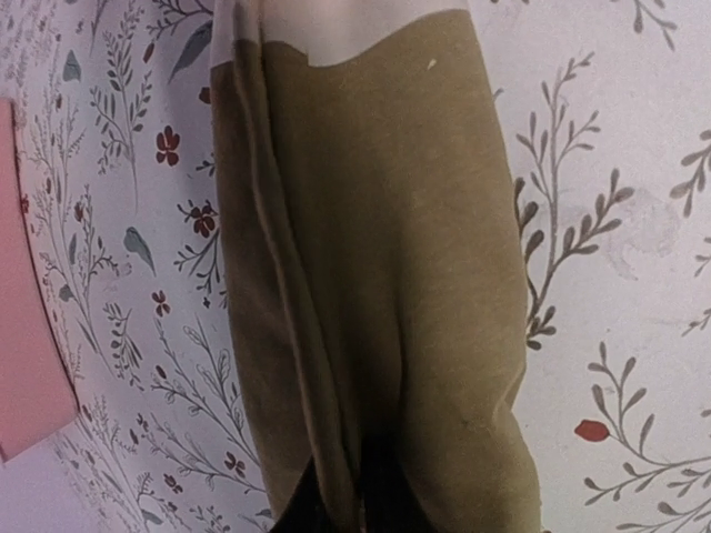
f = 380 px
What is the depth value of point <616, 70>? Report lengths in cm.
Close to 7.1 cm.
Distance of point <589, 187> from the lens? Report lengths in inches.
Point <589, 187> sits about 3.2 in away.
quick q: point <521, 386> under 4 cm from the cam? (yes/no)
no
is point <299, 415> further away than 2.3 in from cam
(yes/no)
yes
